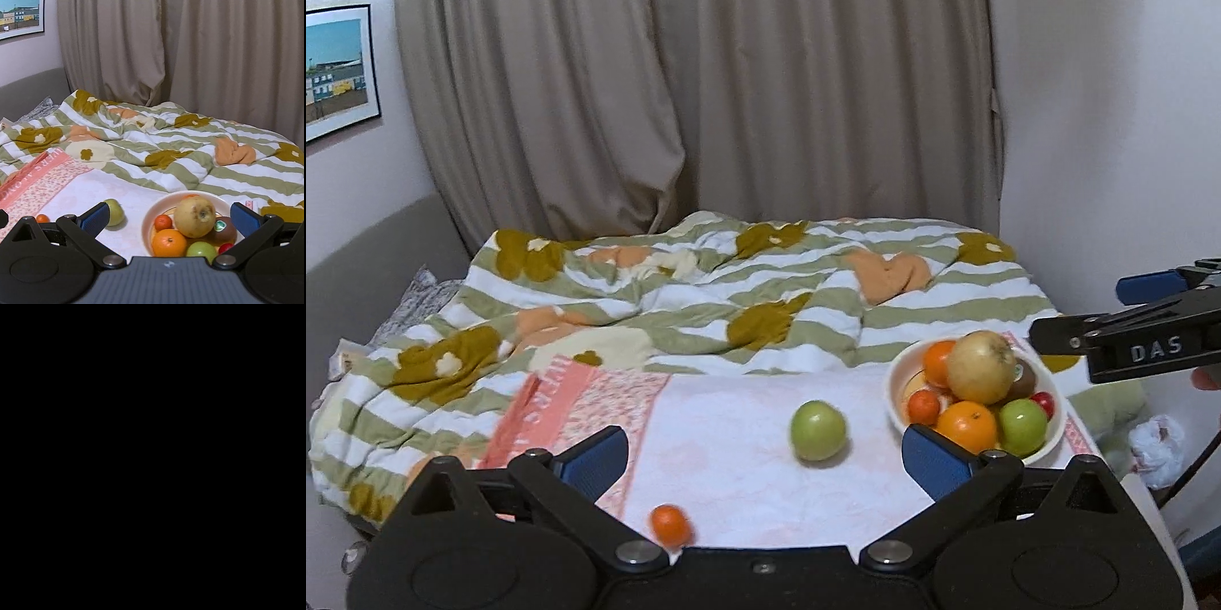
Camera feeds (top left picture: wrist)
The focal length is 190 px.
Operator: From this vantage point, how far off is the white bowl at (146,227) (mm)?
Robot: Approximately 347 millimeters.
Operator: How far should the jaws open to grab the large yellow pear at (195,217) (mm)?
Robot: Approximately 70 millimeters.
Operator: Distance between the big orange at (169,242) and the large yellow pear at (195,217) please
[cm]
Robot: Approximately 5.9 centimeters.
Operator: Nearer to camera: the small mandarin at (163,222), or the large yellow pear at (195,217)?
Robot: The large yellow pear.
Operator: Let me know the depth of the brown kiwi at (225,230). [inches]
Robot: Approximately 12.3 inches.
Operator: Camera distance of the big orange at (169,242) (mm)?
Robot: Approximately 288 millimeters.
